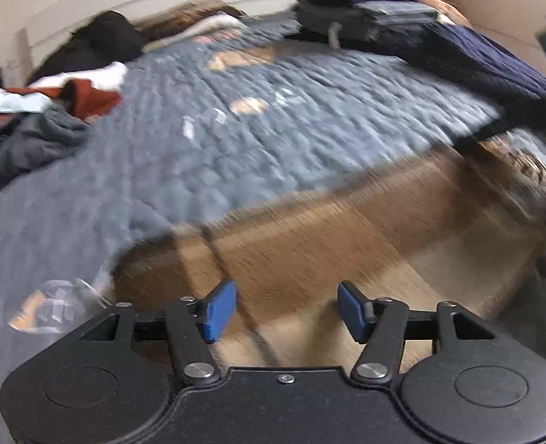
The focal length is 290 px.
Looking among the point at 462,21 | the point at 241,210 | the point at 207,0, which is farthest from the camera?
the point at 207,0

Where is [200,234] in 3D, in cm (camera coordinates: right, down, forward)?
(-4.9, 0.9, 19.9)

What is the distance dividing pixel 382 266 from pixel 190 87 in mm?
572

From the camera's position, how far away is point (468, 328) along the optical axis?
0.253 feet

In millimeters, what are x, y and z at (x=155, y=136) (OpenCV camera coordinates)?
(-177, -126, 405)

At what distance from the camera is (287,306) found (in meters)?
0.161

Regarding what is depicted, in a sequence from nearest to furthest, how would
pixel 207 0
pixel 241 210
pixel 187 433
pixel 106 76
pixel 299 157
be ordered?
pixel 187 433 → pixel 241 210 → pixel 299 157 → pixel 106 76 → pixel 207 0

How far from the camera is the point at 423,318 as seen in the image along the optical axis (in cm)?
9.0

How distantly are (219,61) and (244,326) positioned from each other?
78.7cm

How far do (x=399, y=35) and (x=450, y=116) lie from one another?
42.0cm

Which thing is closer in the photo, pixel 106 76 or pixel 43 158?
pixel 43 158

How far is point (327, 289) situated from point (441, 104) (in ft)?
1.312

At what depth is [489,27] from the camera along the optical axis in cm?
98.0

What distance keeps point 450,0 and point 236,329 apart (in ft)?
6.163

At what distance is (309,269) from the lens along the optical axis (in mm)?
176

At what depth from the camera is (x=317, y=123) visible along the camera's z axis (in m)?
0.377

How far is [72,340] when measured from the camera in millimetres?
66

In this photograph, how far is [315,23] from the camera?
2.375 feet

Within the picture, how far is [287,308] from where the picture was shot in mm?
160

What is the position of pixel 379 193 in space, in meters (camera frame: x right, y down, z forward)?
(0.082, -0.022, 0.219)

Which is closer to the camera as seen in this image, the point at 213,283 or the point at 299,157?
the point at 213,283

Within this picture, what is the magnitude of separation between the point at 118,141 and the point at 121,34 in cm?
98.6
